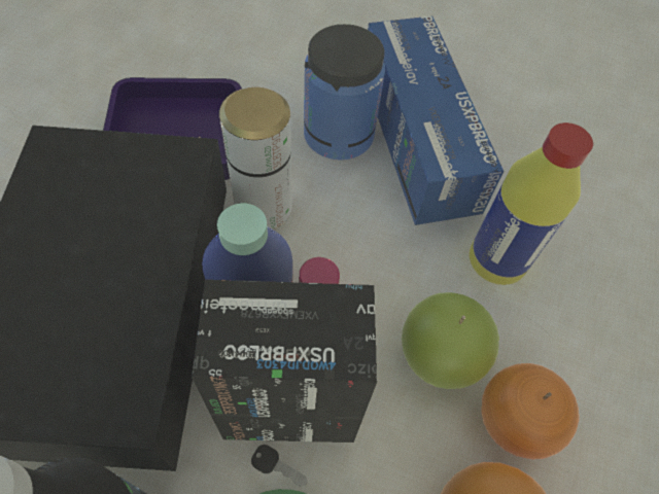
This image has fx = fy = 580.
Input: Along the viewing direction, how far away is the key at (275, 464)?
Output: Approx. 17.0 in.
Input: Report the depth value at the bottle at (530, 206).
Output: Approx. 16.7 in.
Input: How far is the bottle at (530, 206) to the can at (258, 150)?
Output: Approx. 8.0 in.
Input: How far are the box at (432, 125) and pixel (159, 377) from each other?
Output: Approx. 12.4 in.
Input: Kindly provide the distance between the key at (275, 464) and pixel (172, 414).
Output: Approx. 3.4 in.
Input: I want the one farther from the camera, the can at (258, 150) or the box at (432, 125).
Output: The box.
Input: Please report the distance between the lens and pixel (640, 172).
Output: Approx. 23.4 in.
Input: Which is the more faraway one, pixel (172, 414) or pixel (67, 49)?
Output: Pixel (67, 49).
